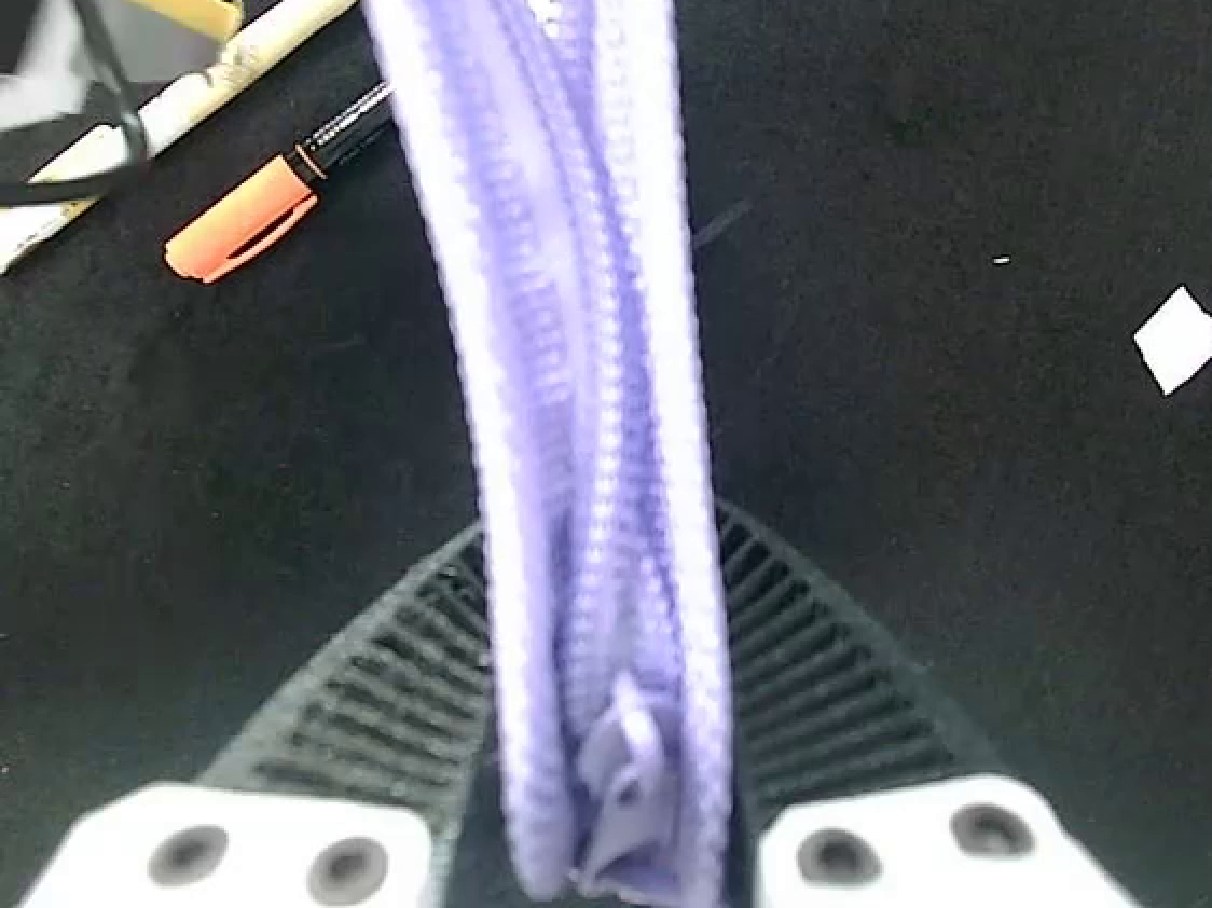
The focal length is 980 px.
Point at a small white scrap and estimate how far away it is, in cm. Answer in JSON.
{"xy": [1180, 337], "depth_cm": 27.5}
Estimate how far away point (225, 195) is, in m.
0.260
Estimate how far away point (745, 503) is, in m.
0.271
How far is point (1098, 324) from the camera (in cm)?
27.4
